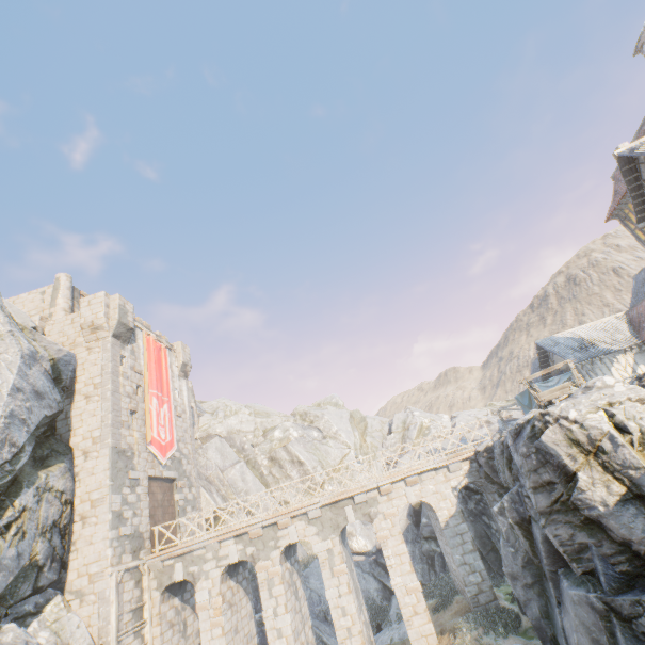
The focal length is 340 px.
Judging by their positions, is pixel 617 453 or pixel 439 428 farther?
pixel 439 428

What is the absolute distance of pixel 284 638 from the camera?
1482 cm

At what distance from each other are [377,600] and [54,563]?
20054mm

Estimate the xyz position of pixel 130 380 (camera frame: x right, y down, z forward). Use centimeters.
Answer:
(-1157, 353, 2081)

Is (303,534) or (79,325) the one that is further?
(79,325)

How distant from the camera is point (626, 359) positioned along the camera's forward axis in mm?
24032

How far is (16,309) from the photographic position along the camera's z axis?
1945cm

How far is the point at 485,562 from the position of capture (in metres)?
19.4

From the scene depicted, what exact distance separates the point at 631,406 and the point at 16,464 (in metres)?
19.5

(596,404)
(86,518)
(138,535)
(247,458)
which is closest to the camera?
(596,404)

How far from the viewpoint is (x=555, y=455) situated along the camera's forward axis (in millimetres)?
9435

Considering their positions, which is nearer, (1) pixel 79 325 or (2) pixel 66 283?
(1) pixel 79 325

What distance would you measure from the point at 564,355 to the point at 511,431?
17.6m

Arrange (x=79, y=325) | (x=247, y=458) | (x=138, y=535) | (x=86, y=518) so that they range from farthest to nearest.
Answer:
(x=247, y=458)
(x=79, y=325)
(x=138, y=535)
(x=86, y=518)

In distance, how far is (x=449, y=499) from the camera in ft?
53.1

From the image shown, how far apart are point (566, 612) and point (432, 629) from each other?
690 cm

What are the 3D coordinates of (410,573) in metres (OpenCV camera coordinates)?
(4.02, 11.38, 15.14)

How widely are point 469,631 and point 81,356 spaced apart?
23105 mm

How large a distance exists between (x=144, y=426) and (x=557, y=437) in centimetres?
2081

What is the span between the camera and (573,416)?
9325 millimetres

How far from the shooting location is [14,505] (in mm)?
12237

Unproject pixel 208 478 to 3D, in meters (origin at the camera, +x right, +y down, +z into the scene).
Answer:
(-9.29, 12.79, 27.85)

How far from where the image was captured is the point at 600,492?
848 centimetres
